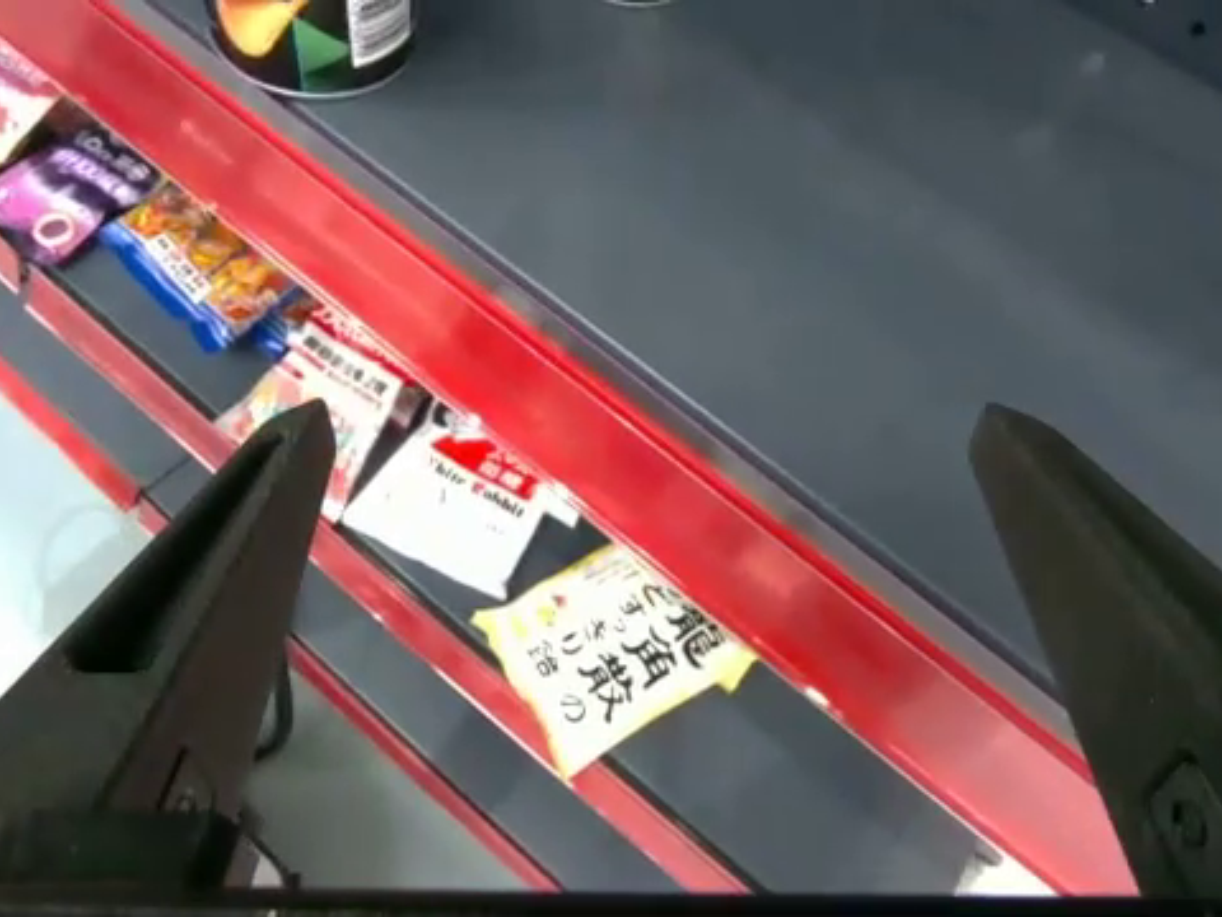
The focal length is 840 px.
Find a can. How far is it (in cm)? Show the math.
Location: (319, 49)
Edge pixels: (217, 49), (411, 49)
Apparent size = 411 - 217 = 194 px
Real size: about 5.6 cm
Distance = focal length * real size / apparent size = 840 * 5.6 / 194 = 24.2 cm
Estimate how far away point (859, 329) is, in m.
0.251
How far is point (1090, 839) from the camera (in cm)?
20.7
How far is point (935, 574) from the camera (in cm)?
21.5
